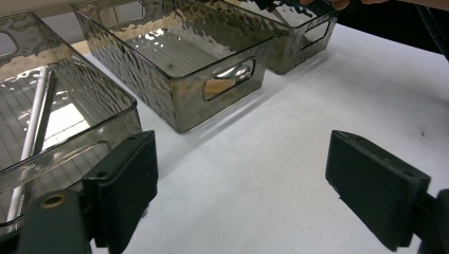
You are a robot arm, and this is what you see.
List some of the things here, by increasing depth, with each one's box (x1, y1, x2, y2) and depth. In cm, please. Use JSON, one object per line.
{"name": "silver metal rod", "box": [7, 66, 48, 221], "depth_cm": 19.2}
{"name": "gray transparent plastic bin", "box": [0, 13, 142, 235], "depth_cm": 27.8}
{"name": "gray transparent plastic bin", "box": [198, 0, 339, 74], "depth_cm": 32.1}
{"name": "gray transparent plastic bin", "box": [72, 0, 272, 132], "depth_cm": 37.2}

